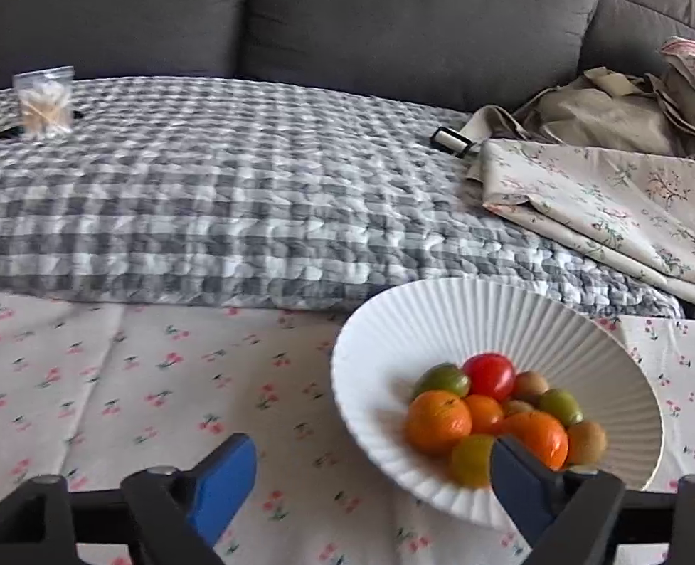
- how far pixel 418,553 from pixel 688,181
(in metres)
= 0.542
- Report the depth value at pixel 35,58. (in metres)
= 0.767
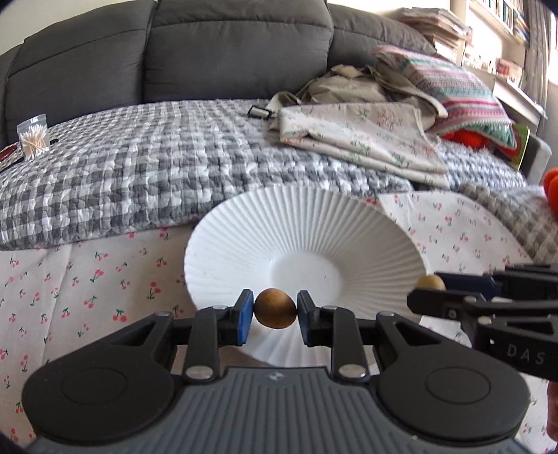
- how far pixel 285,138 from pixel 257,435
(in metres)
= 0.357
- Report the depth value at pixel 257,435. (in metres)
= 0.041
